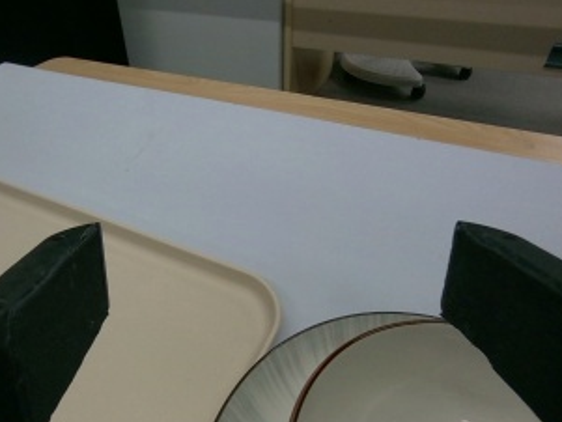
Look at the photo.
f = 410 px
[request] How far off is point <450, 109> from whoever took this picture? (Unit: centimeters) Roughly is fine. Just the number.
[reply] 171
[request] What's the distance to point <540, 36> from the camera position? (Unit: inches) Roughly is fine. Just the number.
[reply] 47
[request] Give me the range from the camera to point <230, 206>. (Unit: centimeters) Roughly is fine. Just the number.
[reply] 32
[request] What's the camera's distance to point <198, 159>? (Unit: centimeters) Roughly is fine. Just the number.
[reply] 37
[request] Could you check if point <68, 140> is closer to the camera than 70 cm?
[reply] yes
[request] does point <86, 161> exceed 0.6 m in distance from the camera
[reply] no
